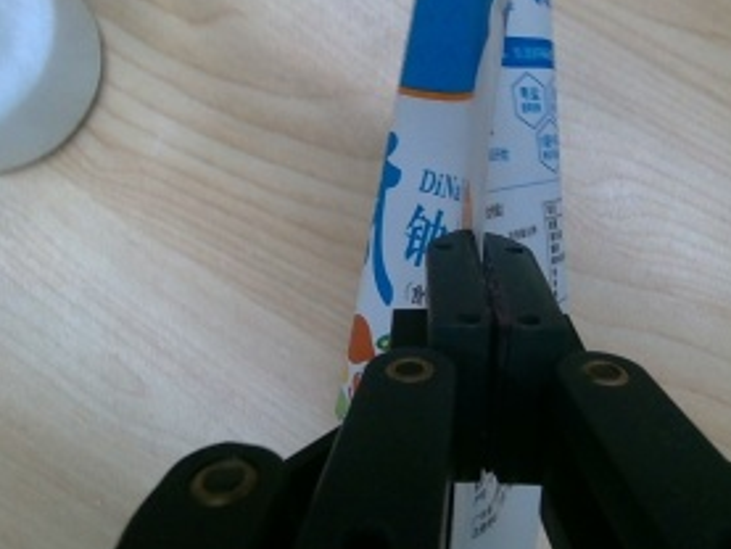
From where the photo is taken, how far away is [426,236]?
14.7 centimetres

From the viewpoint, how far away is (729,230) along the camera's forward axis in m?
0.203

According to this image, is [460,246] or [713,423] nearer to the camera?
[460,246]

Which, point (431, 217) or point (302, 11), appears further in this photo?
point (302, 11)

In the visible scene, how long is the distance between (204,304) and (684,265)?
6.96 inches

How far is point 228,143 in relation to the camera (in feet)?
0.694

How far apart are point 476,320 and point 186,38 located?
179 mm

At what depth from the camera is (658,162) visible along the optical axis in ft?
0.672

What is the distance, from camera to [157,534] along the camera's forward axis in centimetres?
5.4

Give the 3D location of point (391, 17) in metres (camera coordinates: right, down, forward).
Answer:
(0.010, -0.095, 0.210)

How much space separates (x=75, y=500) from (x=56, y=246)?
88mm

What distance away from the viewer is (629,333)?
20.4 cm

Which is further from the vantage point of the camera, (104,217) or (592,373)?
(104,217)

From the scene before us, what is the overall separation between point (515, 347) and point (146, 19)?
0.645 ft

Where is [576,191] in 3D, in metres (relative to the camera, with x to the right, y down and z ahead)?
(0.079, -0.031, 0.206)

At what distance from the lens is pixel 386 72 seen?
0.210m

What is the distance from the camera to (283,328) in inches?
8.24

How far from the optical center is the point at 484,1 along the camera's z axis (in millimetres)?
128

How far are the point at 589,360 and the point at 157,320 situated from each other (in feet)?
0.562

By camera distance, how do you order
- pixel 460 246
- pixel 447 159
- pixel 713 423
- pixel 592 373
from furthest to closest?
pixel 713 423 > pixel 447 159 > pixel 460 246 > pixel 592 373

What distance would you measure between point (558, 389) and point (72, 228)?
0.631 ft

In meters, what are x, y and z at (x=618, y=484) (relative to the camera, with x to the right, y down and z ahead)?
(0.025, 0.021, 0.054)

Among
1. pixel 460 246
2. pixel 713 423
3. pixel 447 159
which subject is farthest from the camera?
pixel 713 423
